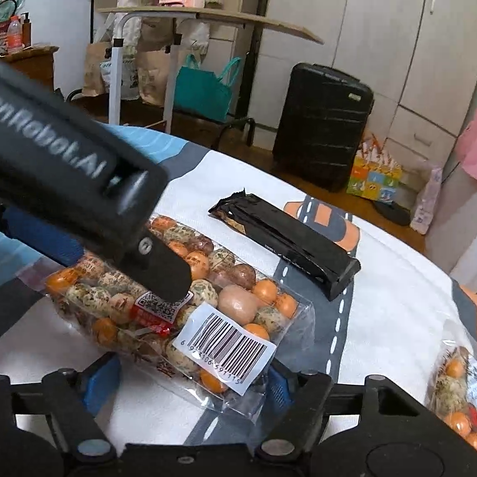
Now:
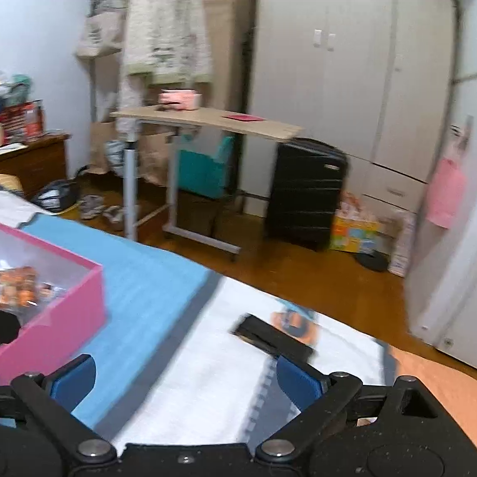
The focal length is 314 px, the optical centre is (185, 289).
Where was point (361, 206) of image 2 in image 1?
[384, 150]
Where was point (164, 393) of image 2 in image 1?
hidden
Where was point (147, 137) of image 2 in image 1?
[146, 53]
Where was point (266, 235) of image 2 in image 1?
[274, 166]
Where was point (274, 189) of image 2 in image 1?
[288, 116]
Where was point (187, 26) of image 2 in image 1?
out of view
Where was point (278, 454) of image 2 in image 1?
on the gripper
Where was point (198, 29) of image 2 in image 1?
out of view
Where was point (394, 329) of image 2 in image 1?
hidden
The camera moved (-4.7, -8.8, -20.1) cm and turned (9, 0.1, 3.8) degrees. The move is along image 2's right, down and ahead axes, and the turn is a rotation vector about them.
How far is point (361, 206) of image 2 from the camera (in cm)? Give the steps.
Match in image 1: (384, 150)
Lens distortion: too large to triangulate
Depth by eye ≈ 149.2 cm
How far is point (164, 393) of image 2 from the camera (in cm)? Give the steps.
Match in image 1: hidden, so can't triangulate
Depth by eye ≈ 38.5 cm
